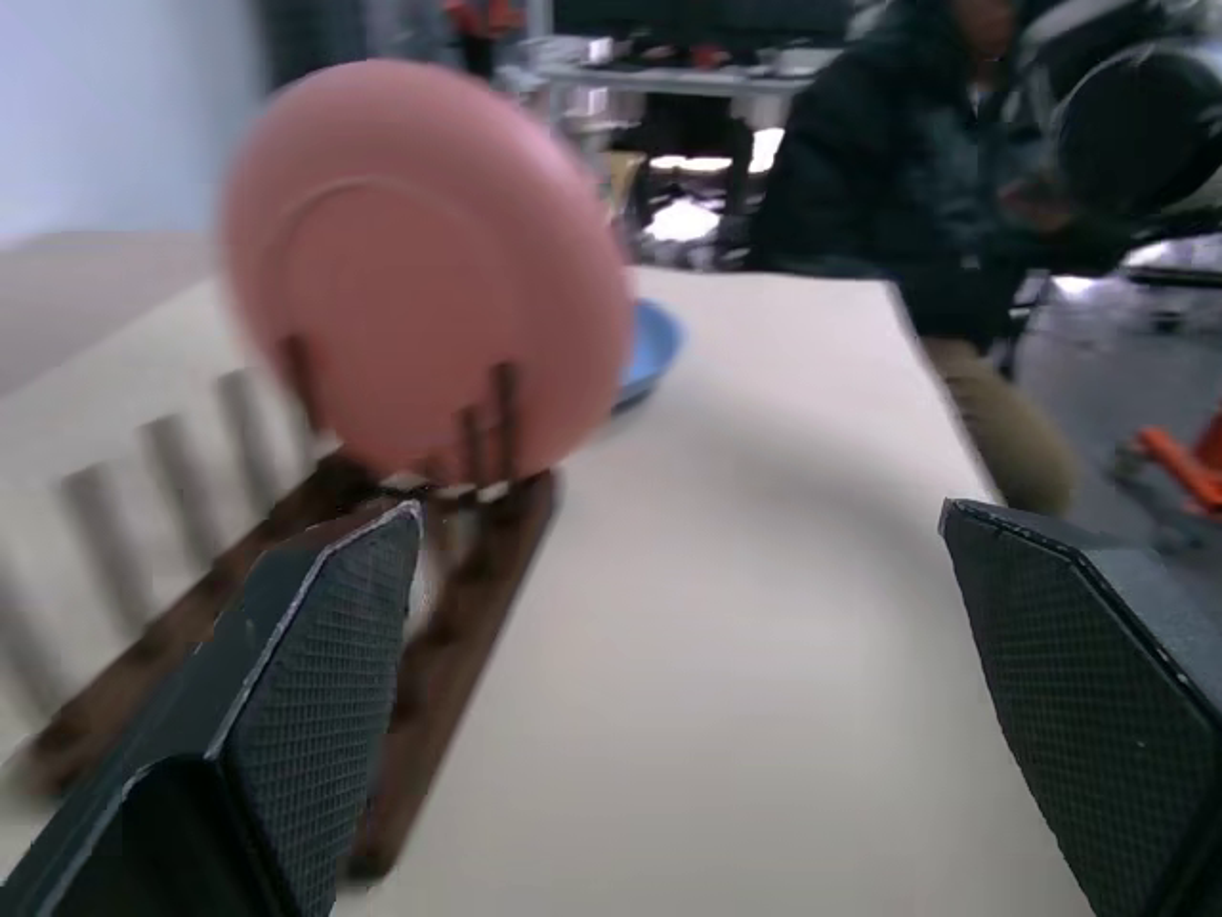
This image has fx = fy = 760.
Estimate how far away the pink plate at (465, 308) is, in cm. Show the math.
Real span ≈ 18.1 cm
Endpoints: (279, 96), (580, 439)
Span in the image = √((580 − 279)² + (439 − 96)²) = 456 px
Depth = focal length × real span ÷ span in the image = 760 × 18.1 ÷ 456 = 30.2 cm
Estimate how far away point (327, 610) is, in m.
0.07
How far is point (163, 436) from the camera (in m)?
0.28
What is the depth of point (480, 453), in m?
0.34
